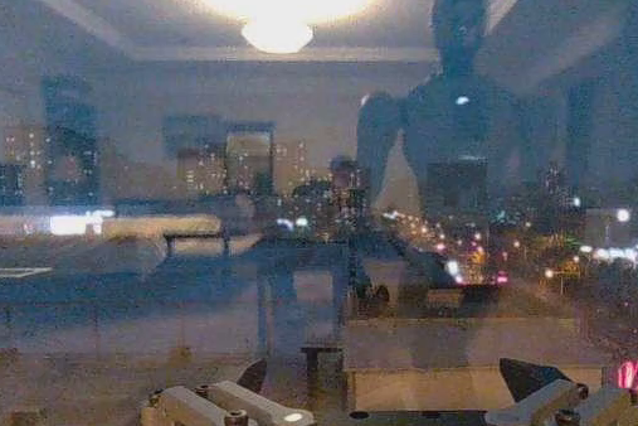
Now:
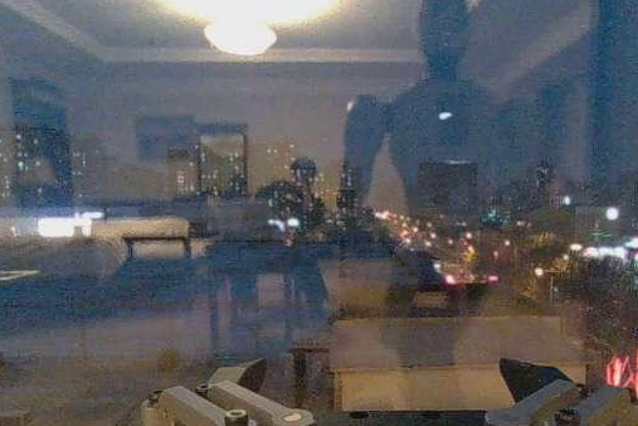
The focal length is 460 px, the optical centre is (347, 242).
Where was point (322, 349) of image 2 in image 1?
[335, 349]
